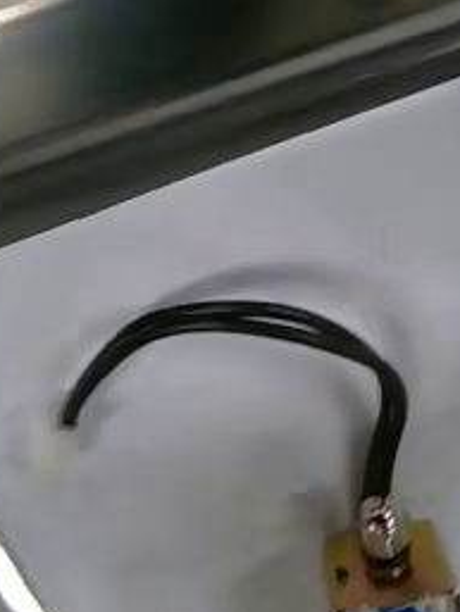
1. I'd like the distance from the camera to pixel <134, 503>. Give it in inches. Answer in a sentence.
From the lens, pixel <134, 503> is about 4.7 inches away.
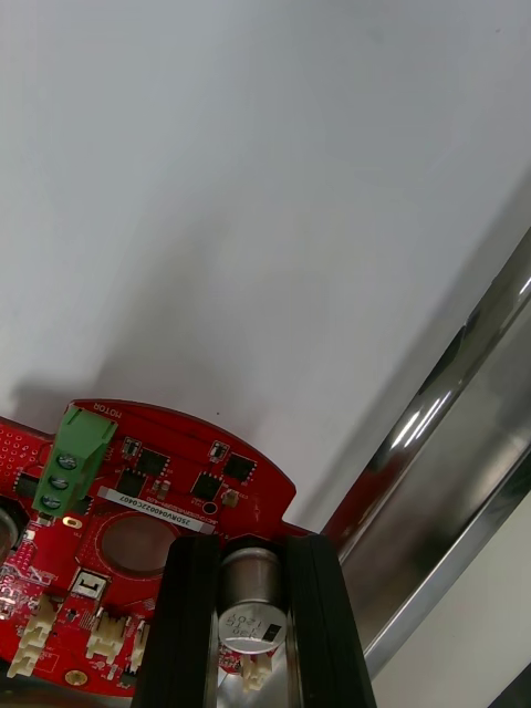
2. I'd like the distance from the camera to pixel <332, 120>. Give it in inches. Answer in a sentence.
From the lens, pixel <332, 120> is about 3.8 inches away.
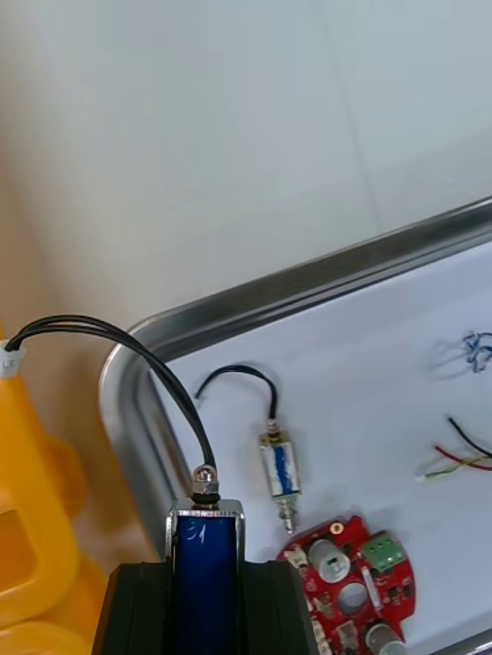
3. I'd like the distance from the camera to pixel <59, 618>. Give it in inches. Answer in a sentence.
From the lens, pixel <59, 618> is about 7.7 inches away.
